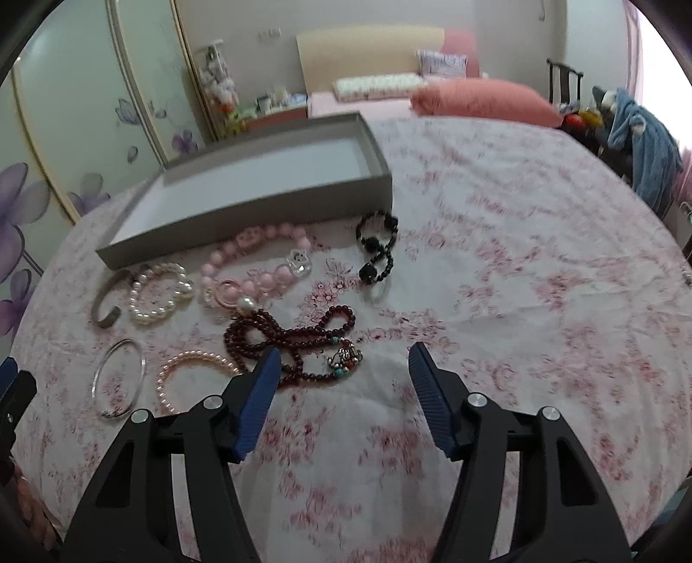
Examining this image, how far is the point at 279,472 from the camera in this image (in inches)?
3.93

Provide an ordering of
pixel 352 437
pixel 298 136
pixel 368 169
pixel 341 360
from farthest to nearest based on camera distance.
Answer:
pixel 298 136 → pixel 368 169 → pixel 341 360 → pixel 352 437

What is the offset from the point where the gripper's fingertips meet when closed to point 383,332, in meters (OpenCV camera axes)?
(0.019, -0.009, 0.013)

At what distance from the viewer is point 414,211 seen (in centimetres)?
20.5

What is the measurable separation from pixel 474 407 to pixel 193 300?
18.9 centimetres

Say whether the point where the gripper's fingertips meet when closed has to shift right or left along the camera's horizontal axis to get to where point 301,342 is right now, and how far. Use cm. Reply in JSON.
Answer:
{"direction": "left", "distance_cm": 2.5}

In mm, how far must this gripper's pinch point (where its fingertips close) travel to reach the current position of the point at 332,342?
15

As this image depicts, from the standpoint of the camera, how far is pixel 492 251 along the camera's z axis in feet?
0.553

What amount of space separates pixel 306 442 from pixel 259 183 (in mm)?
256

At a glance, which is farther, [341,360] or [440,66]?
[440,66]

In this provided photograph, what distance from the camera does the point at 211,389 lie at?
13.0 centimetres

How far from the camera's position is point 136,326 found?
166mm

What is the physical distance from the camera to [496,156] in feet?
0.862

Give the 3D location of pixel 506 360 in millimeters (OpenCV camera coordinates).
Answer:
(85, 42, 119)

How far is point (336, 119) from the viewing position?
1.059ft

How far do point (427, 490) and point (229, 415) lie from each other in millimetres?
90

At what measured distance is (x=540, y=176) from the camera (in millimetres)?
230

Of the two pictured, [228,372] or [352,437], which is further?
[228,372]

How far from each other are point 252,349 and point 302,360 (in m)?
0.031

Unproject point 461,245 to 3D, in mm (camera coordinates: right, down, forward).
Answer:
(82, -25, 176)

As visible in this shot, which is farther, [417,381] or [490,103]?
[490,103]

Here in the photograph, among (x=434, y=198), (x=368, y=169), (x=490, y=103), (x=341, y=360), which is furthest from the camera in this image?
(x=490, y=103)

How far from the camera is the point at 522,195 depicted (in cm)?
20.8

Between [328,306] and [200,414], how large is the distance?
0.102 m

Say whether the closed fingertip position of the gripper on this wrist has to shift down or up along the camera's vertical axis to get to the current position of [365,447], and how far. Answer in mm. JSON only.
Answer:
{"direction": "down", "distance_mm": 39}

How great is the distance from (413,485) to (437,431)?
0.044 m

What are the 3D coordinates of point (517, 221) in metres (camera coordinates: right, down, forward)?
(0.143, -0.050, 0.186)
